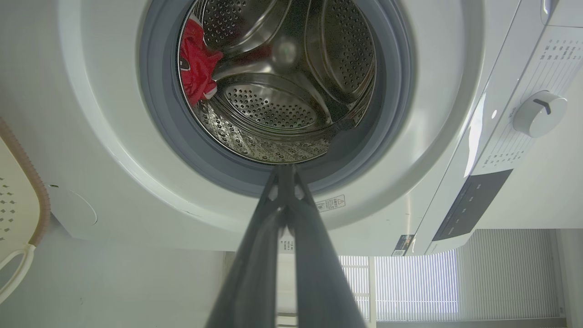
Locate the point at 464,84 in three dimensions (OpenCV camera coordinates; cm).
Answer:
(21.2, -9.0, 26.6)

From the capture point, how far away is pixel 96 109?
308 millimetres

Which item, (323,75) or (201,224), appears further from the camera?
(323,75)

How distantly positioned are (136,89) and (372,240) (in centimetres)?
45.2

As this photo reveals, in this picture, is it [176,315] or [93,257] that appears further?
[176,315]

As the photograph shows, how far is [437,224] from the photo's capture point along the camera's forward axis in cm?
39.4

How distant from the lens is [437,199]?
359 millimetres

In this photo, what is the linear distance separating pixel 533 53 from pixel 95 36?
1.696 ft

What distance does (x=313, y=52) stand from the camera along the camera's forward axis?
0.619 m

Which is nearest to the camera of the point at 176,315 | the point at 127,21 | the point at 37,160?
the point at 127,21

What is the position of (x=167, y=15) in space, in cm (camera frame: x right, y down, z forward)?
(-14.0, -16.4, 25.2)

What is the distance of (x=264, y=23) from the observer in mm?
588

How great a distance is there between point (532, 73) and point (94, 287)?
96.7 cm

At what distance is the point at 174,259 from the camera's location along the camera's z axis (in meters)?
0.955

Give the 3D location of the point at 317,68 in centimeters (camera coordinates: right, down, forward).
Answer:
(8.0, -26.0, 64.5)

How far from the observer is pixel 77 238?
0.525 m

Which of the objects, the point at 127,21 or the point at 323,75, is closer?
the point at 127,21

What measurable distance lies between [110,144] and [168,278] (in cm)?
80.9

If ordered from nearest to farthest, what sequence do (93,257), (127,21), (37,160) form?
(127,21) → (37,160) → (93,257)

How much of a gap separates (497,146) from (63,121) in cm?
61.7

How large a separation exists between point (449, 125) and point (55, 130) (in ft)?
1.834

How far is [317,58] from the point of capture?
2.060 feet

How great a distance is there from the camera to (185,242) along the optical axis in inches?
17.72
